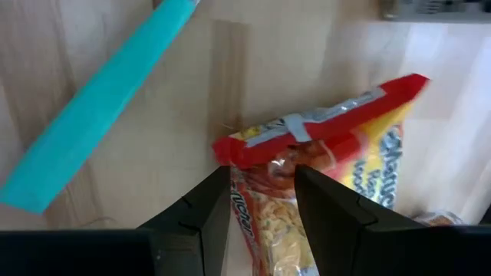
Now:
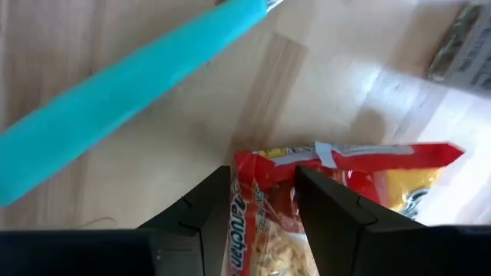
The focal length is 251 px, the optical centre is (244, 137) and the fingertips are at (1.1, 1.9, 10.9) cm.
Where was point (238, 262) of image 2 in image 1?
[250, 232]
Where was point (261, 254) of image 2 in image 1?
[261, 220]
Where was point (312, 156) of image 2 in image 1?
[286, 131]
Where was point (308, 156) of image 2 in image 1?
[282, 131]
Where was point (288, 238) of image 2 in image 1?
[280, 201]
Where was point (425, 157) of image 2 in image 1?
[395, 95]
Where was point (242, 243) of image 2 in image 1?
[247, 214]
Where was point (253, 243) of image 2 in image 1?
[254, 213]
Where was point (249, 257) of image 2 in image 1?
[256, 226]
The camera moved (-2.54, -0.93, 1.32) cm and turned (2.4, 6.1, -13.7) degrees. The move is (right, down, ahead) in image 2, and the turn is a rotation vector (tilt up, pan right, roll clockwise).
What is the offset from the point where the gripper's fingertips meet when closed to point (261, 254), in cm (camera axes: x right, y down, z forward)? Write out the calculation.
Same point in image 1: (261, 220)
Lens distortion: small
With the camera's turn undone = (261, 220) rotated by (-2.4, -6.1, 13.7) degrees = (213, 230)
Disparity in x = 213 − 261 = -48 px
Pixels from centre = 213 − 244 = -31 px
Depth = (focal length × move right − pixels from centre × move ahead) / disparity = (251 × (-2.54) − (-31) × 1.32) / (-48) = (-637.54 − (-40.92)) / (-48) = -596.62 / (-48) = 12.4 cm
Right of the camera = (x − centre x) × depth / focal length = (261 − 244) × 12.4 / 251 = 0.8 cm
Down from the camera = (y − centre y) × depth / focal length = (254 − 137) × 12.4 / 251 = 5.8 cm
From the fingertips = (right, down, depth) − fingertips = (0.8, 5.8, 12.4) − (1.1, 1.9, 10.9) = (-0.3, 3.9, 1.5) cm
Is that point where the fingertips would close? no
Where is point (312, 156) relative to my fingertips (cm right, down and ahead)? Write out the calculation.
Same point in image 1: (286, 131)
Lens distortion: small
With the camera's turn undone = (286, 131) rotated by (-2.4, -6.1, 13.7) degrees = (258, 148)
Disparity in x = 258 − 312 = -54 px
Pixels from centre = 258 − 244 = 14 px
Depth = (focal length × move right − pixels from centre × move ahead) / disparity = (251 × (-2.54) − 14 × 1.32) / (-54) = (-637.54 − 18.48) / (-54) = -656.02 / (-54) = 12.1 cm
Right of the camera = (x − centre x) × depth / focal length = (312 − 244) × 12.1 / 251 = 3.3 cm
Down from the camera = (y − centre y) × depth / focal length = (156 − 137) × 12.1 / 251 = 0.9 cm
From the fingertips = (right, down, depth) − fingertips = (3.3, 0.9, 12.1) − (1.1, 1.9, 10.9) = (2.2, -1.0, 1.2) cm
Is that point where the fingertips would close? maybe
